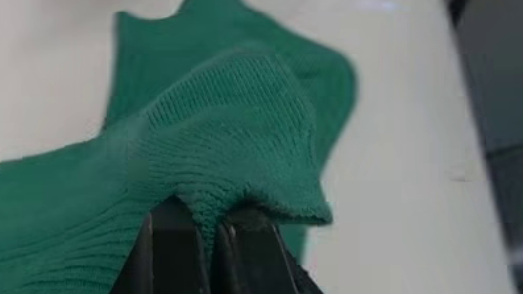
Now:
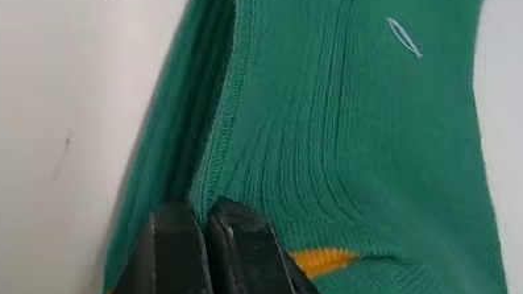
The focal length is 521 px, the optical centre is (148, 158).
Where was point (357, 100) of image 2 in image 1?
hidden
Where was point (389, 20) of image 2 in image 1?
hidden
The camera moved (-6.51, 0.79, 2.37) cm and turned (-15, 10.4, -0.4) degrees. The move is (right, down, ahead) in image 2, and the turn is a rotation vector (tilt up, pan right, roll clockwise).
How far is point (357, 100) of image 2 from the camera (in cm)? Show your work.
In image 1: hidden, so can't triangulate
Estimated depth ~ 12.2 cm
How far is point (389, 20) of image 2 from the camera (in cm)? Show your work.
In image 1: hidden, so can't triangulate
Estimated depth ~ 13.2 cm
